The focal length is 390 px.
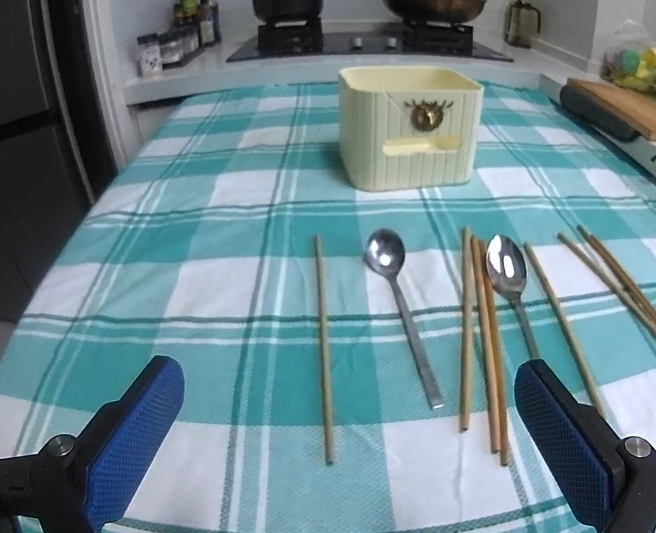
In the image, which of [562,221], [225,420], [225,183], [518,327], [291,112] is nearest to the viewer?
[225,420]

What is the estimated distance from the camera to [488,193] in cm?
45.0

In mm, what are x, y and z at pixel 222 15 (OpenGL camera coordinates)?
(-384, 881, -1155)

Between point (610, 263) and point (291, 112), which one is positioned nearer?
point (610, 263)

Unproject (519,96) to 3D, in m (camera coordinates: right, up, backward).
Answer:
(0.447, 0.398, -0.786)

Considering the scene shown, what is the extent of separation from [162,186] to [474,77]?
2.397 ft

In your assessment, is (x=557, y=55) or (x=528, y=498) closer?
(x=528, y=498)

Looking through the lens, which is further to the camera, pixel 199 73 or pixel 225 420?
pixel 199 73

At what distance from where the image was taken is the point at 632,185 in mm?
473

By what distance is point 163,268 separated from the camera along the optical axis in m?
0.365

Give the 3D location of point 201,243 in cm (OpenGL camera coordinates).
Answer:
(-13.1, 2.3, -39.3)

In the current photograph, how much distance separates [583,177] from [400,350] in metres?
0.420

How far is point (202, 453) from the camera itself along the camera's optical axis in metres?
0.223

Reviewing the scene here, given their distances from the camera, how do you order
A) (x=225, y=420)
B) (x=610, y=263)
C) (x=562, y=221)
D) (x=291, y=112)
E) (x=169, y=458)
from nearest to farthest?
(x=169, y=458) < (x=225, y=420) < (x=610, y=263) < (x=562, y=221) < (x=291, y=112)

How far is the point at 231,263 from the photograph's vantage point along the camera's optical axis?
1.207 feet

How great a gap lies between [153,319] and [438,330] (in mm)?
237

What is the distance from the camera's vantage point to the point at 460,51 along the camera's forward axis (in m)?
0.907

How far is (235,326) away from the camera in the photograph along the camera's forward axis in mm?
307

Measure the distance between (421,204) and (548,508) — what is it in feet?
1.113

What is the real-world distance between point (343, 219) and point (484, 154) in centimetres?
26.9

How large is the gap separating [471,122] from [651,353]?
12.39 inches

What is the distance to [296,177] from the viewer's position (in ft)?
1.609

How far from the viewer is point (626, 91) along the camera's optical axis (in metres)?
0.661
